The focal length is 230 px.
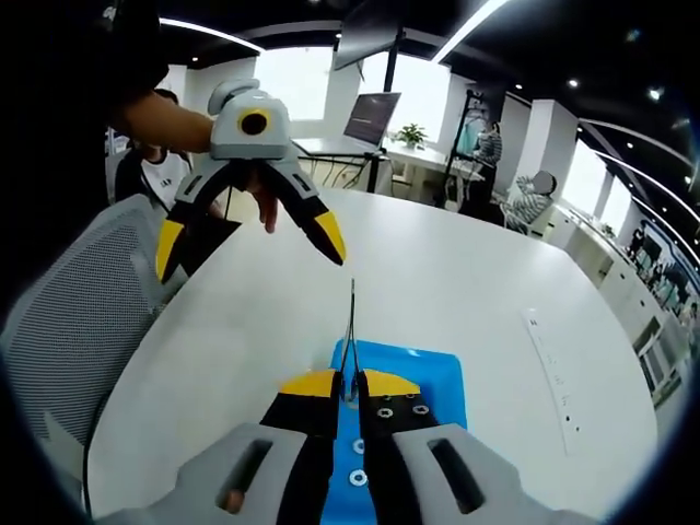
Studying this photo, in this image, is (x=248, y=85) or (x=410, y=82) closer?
(x=248, y=85)

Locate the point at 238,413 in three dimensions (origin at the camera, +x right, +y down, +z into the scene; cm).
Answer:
(-10.7, 14.0, 16.9)

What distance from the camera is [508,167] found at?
3.240 metres

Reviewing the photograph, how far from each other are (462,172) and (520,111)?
2.923 metres

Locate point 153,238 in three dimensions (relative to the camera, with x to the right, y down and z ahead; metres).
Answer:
(-0.287, -0.041, 0.242)

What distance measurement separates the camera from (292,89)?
325.3 cm

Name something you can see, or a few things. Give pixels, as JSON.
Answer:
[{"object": "thin metal tweezers", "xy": [350, 329]}]

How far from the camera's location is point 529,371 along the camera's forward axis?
0.240 metres

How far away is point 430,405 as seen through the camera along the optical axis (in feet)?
0.664

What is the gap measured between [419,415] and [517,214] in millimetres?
2316

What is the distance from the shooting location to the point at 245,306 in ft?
0.920

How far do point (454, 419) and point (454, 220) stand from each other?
619 mm

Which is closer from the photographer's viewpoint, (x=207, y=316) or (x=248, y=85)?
(x=248, y=85)

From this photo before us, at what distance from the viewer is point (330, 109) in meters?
3.463

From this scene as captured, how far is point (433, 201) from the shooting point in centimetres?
251.2

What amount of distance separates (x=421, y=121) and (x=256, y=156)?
14.001 feet

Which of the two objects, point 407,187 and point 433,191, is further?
point 407,187

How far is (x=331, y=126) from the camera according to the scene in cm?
363.4
